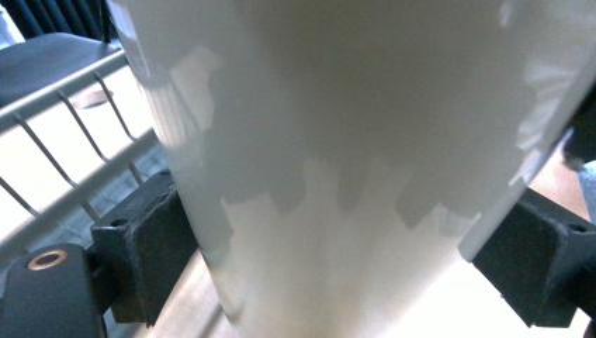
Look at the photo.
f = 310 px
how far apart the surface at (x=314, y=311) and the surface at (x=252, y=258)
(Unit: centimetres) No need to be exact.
2 centimetres
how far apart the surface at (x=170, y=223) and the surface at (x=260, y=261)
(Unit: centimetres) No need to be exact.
3 centimetres
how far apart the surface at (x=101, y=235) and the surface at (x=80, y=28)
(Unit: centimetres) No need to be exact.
206 centimetres
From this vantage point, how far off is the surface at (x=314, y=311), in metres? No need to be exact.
0.07 metres
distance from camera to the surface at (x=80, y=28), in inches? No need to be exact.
64 inches
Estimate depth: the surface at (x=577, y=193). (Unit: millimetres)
241 millimetres
